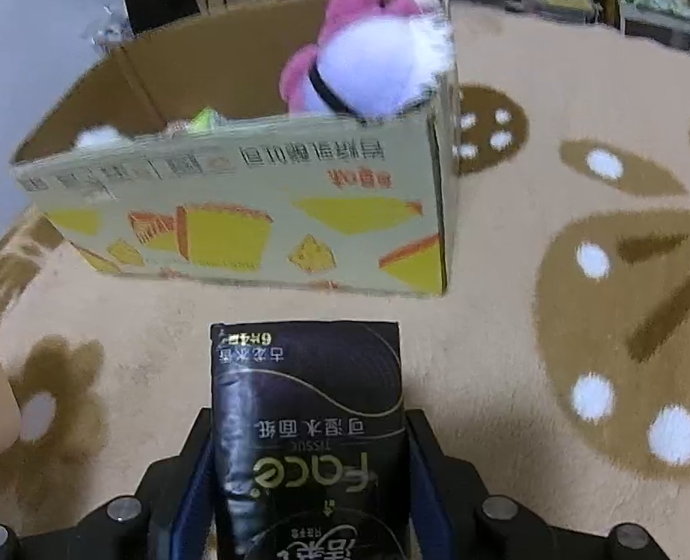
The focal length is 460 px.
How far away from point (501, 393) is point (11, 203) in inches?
49.69

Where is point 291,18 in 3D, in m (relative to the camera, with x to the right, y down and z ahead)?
(-0.031, -0.167, 0.259)

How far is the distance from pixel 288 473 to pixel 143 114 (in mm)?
330

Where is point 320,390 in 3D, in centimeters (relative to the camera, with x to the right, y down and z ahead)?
(-0.5, 2.5, 10.2)

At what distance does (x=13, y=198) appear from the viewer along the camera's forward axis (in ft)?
3.228

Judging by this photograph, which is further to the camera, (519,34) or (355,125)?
(519,34)

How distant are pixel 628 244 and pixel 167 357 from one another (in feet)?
0.886

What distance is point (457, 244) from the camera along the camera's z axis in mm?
250

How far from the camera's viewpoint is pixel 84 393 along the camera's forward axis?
239 millimetres

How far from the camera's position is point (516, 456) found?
177mm

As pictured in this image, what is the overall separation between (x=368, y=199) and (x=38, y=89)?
1.212 meters

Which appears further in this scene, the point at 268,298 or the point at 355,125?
the point at 268,298

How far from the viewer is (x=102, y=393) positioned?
23.7cm

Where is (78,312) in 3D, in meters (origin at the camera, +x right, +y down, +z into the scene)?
(-0.185, 0.021, 0.283)

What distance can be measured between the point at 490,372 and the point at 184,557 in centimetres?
16.7

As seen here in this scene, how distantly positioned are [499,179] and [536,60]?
186 mm

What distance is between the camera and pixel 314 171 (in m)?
0.177

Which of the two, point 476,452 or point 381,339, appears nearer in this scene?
point 381,339

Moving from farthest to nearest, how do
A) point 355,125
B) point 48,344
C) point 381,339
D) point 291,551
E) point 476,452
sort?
point 48,344 → point 476,452 → point 355,125 → point 381,339 → point 291,551

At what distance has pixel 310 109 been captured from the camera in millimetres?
183

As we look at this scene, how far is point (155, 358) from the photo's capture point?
247mm

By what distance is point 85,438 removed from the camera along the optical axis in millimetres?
218

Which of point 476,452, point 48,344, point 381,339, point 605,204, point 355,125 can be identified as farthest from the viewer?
point 48,344
